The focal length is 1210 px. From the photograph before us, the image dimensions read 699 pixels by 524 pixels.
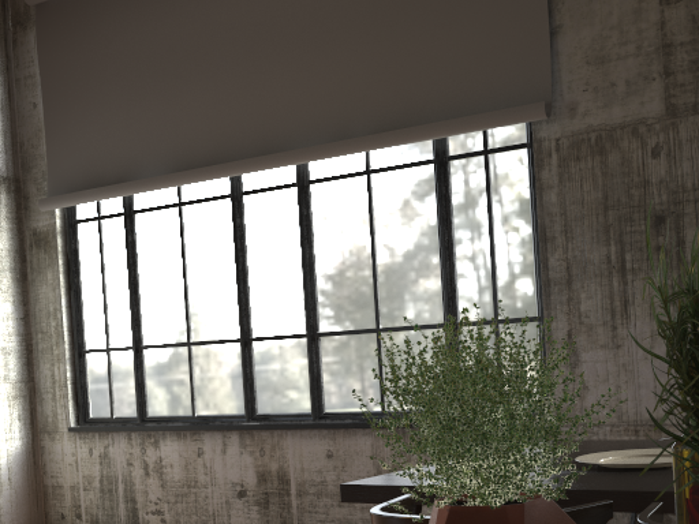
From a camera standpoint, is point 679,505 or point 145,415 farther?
point 145,415

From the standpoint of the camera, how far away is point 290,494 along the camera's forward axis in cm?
822

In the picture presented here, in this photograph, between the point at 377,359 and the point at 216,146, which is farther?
the point at 216,146

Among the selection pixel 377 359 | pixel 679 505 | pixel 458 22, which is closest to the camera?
pixel 679 505

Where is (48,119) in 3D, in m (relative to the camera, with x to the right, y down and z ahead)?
(-2.39, -1.13, 9.72)

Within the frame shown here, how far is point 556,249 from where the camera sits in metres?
7.05

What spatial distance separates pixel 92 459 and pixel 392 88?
390 cm

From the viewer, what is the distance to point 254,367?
857cm

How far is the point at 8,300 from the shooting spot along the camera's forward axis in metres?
9.73

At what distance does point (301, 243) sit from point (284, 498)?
1761 mm

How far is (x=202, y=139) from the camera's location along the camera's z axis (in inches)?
343

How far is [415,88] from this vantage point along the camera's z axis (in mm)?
7617

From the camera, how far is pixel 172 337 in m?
9.06

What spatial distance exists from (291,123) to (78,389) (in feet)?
9.85

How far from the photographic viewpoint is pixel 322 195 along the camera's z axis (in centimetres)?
822

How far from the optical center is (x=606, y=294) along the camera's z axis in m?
6.86

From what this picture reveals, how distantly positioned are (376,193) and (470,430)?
277 inches

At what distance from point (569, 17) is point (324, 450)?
10.4 ft

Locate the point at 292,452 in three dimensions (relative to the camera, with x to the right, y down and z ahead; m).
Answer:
(-0.39, 1.30, 8.22)

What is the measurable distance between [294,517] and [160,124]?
9.94 ft

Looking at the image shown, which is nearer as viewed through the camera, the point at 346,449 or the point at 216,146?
the point at 346,449

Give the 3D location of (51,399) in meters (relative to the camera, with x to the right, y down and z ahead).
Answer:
(-2.42, 1.11, 9.73)

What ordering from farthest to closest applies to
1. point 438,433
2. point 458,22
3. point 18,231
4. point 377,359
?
point 18,231
point 377,359
point 458,22
point 438,433
